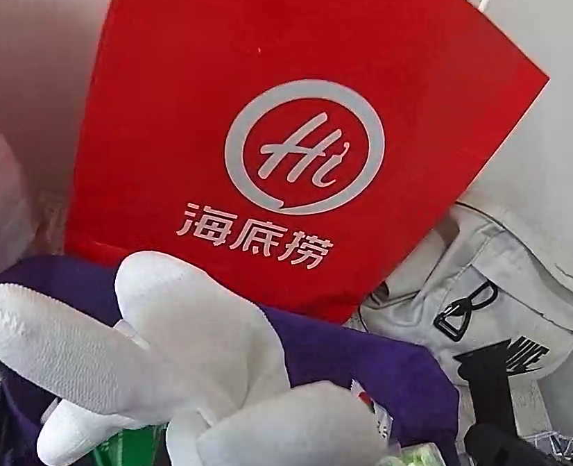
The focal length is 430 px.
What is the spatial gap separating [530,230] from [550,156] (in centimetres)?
15.6

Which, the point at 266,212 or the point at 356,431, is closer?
the point at 356,431

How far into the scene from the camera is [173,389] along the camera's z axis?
0.09m

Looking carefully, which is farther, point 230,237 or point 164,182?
point 230,237

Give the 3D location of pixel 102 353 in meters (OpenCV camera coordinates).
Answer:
(-0.038, 0.024, 0.079)

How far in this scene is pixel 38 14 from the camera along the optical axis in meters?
0.23

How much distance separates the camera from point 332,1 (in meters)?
0.17

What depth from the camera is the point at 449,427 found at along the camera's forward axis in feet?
1.03

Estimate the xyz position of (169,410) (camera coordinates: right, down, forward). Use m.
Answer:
(-0.025, 0.039, 0.086)

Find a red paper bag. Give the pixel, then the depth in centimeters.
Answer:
[260,82], 19.4 centimeters

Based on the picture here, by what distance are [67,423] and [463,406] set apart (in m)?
0.42

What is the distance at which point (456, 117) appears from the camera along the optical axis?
22.2 cm

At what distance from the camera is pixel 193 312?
0.384 ft

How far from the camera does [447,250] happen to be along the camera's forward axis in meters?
0.34

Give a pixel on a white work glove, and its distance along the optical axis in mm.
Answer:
[177, 380], 89 mm

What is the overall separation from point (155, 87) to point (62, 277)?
0.13 m

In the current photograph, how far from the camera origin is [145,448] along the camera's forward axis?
7.19 inches

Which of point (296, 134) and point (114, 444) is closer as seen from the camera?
point (114, 444)

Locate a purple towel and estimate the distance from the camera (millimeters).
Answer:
[357, 353], 331 millimeters

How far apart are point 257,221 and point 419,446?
18.6 cm
